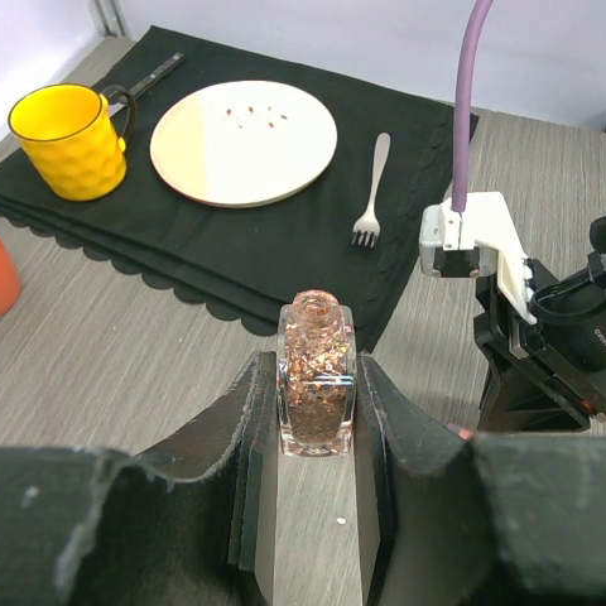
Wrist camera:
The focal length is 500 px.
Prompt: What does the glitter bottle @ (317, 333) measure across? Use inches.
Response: 0.8 in

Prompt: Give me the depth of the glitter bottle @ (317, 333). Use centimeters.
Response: 12.1 cm

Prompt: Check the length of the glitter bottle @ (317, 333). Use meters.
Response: 0.045 m

